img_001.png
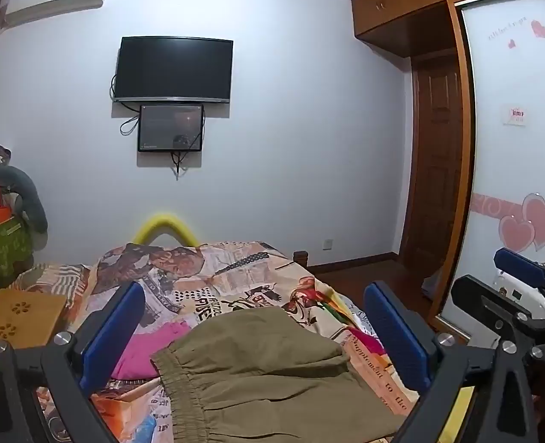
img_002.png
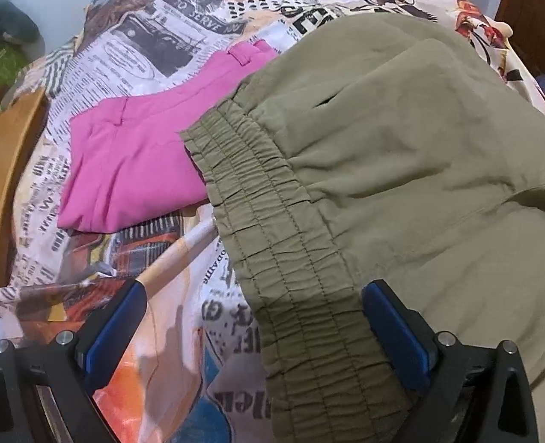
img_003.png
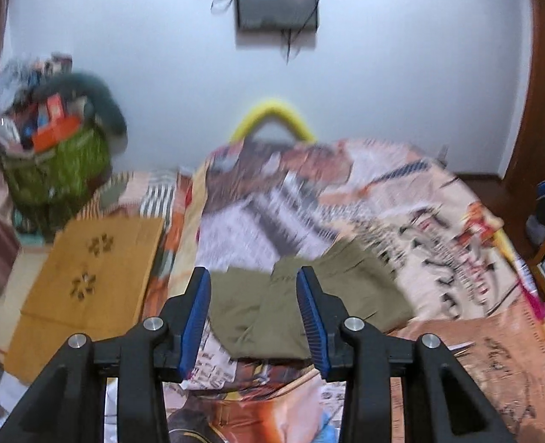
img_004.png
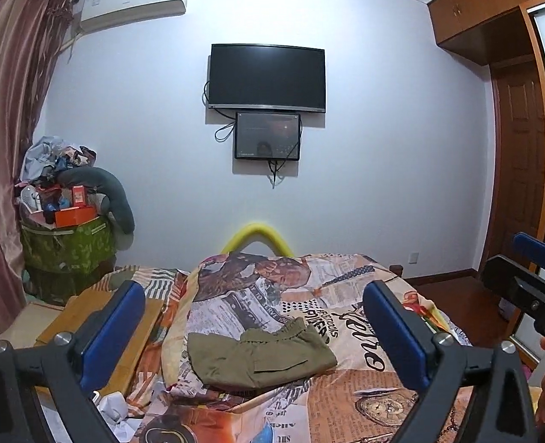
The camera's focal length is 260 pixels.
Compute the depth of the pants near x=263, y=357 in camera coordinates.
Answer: 0.55 meters.
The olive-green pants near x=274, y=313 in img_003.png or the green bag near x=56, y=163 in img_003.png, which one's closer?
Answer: The olive-green pants.
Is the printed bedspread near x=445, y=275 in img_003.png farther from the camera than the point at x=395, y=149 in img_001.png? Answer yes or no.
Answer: No.
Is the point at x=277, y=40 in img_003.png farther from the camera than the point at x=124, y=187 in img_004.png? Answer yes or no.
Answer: No.
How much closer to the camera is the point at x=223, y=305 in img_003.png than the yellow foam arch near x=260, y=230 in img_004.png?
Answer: 1.30 meters.
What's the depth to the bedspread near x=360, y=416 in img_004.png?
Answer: 0.35 meters.
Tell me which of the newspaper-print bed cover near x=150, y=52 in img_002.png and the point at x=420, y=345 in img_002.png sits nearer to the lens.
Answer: The point at x=420, y=345 in img_002.png.
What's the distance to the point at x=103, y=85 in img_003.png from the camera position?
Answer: 1.04 meters.
